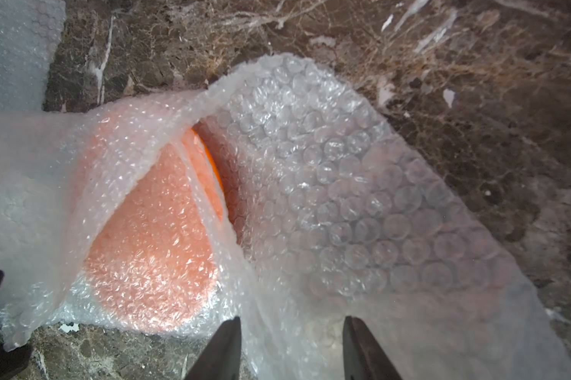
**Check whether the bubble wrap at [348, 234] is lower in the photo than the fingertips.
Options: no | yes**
no

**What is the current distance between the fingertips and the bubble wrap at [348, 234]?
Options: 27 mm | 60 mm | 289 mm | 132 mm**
60 mm

